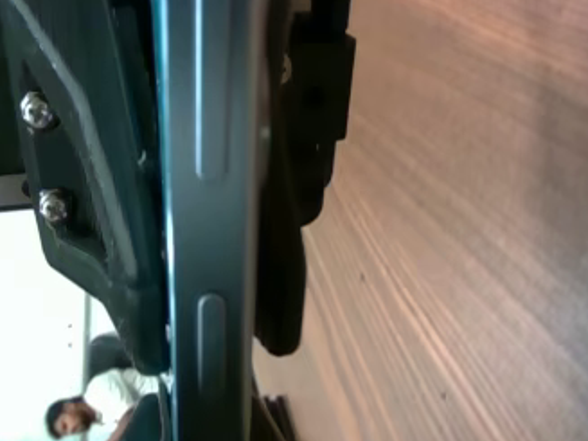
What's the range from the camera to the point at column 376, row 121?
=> 38.1 cm
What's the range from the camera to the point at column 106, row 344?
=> 271.4 cm
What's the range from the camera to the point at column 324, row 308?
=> 45.6 cm
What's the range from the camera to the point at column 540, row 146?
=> 24.7 cm
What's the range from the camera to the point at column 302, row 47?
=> 14.8 cm
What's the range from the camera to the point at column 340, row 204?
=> 43.0 cm
